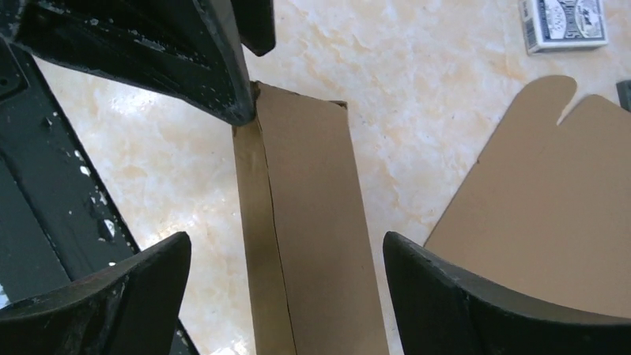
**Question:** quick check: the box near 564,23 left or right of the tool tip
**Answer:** right

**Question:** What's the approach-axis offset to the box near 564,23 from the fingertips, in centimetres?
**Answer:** around 31.7 cm

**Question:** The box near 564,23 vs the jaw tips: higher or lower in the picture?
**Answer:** higher

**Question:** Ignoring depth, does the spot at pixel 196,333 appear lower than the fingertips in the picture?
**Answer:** yes

